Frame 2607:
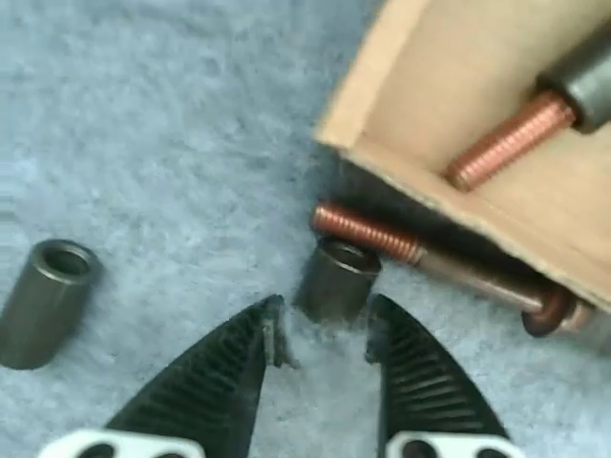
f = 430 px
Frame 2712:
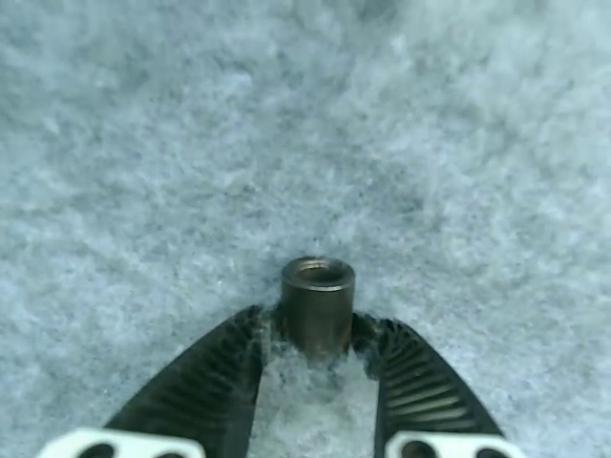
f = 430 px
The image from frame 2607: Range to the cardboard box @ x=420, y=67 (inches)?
About 4.0 in.
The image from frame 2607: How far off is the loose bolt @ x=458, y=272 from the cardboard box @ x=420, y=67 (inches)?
About 2.0 in.
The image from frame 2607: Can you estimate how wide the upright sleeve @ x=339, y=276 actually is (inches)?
About 0.7 in.
